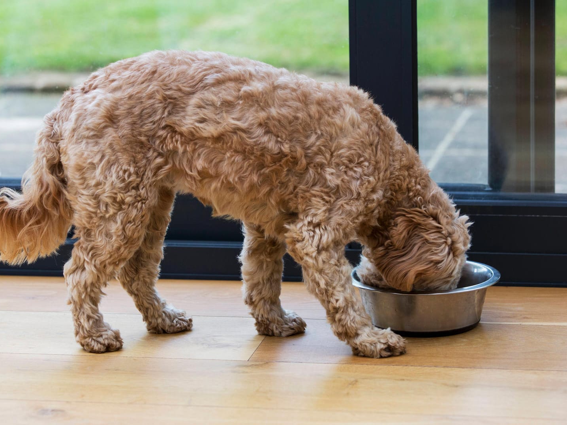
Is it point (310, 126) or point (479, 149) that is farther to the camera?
point (479, 149)

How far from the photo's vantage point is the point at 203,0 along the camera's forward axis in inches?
165

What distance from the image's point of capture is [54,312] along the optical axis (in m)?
3.66

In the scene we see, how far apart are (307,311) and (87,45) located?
2.08m

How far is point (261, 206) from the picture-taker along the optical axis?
117 inches

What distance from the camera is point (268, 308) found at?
3.27 metres

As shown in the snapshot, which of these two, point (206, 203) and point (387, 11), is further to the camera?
point (387, 11)

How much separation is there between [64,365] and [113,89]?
1143mm

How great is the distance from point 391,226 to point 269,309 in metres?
0.68

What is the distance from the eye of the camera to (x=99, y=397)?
2665mm

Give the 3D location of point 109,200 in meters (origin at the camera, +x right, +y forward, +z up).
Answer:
(-0.69, 2.90, 0.05)

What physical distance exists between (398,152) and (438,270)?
0.51 metres

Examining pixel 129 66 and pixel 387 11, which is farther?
pixel 387 11

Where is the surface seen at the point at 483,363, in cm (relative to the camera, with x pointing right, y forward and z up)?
(79, 289, -60)

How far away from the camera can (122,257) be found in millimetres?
2997

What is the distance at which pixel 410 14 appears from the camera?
12.3 feet

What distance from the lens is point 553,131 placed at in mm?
3832

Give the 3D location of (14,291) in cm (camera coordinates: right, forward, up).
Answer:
(-147, 401, -43)

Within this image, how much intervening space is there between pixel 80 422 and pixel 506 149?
8.47 ft

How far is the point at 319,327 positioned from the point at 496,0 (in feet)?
6.26

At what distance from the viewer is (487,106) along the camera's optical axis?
12.8ft
